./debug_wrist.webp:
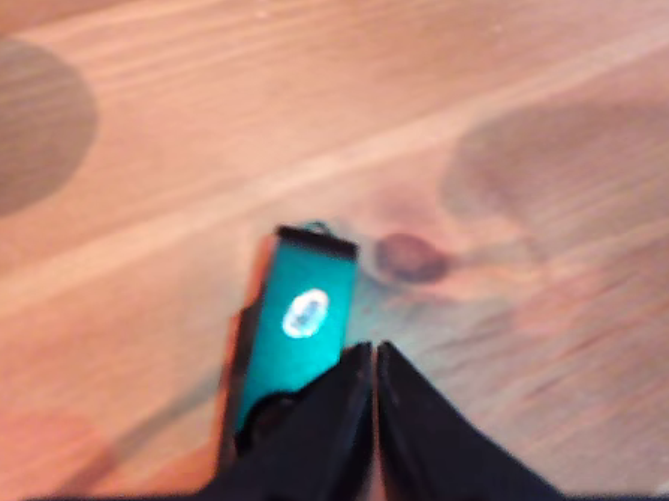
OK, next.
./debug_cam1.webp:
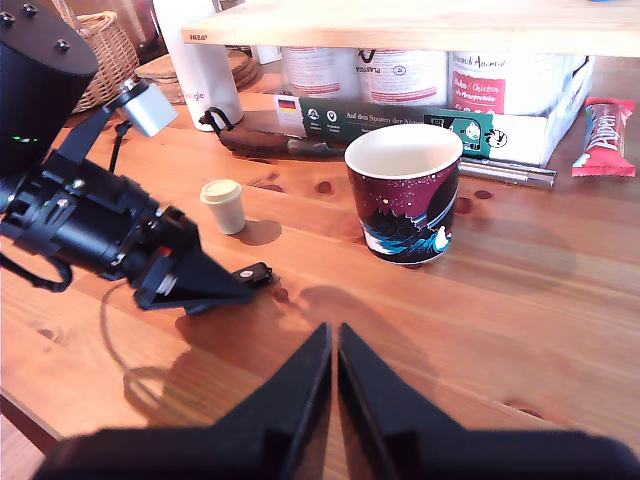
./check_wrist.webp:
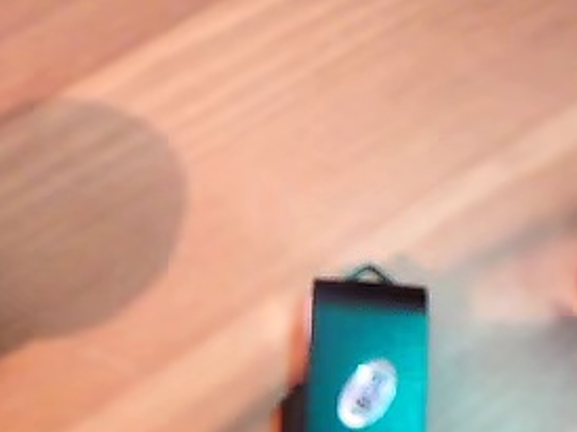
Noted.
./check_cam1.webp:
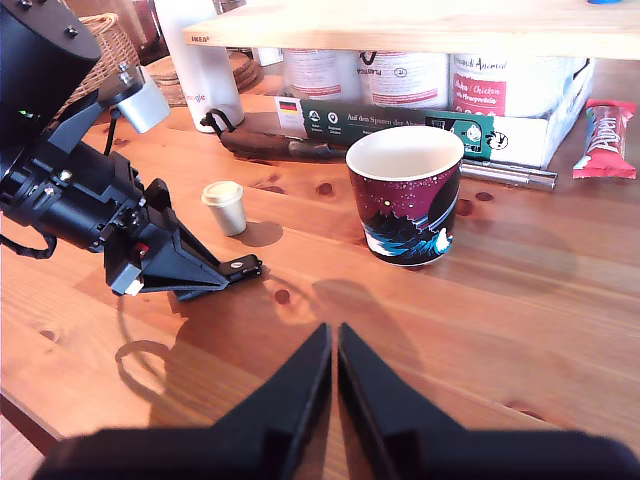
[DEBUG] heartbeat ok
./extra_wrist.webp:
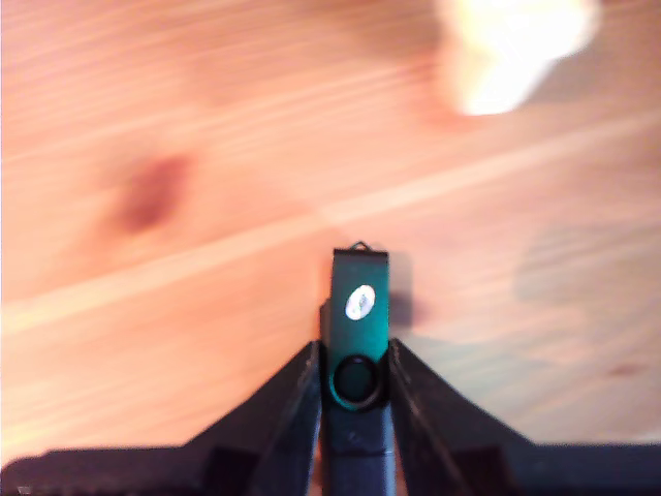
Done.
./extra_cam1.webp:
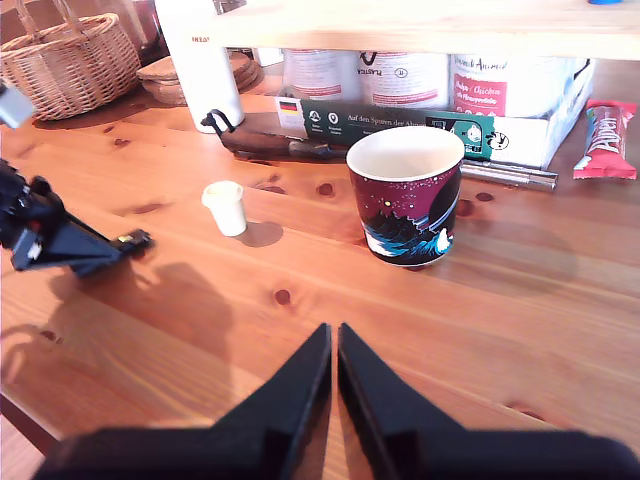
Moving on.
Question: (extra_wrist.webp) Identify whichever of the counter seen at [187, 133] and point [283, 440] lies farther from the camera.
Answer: counter seen at [187, 133]

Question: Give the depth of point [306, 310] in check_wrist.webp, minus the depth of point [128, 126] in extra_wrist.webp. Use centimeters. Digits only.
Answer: -2.3

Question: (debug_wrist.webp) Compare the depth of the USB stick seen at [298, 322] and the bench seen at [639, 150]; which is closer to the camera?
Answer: USB stick

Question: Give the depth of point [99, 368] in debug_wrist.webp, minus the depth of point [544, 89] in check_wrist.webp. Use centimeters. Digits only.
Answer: -2.7

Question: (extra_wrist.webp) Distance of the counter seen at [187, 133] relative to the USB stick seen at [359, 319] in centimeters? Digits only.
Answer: 9.7

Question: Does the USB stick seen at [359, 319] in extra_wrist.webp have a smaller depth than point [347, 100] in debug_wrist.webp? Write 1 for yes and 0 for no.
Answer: 1

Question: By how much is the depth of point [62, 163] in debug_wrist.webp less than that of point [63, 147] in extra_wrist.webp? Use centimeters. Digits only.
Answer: 2.7

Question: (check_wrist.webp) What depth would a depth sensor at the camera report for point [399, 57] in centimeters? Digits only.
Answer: 16.3

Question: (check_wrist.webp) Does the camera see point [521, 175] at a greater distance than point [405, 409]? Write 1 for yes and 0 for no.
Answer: 1

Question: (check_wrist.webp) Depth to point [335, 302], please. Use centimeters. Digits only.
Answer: 13.4

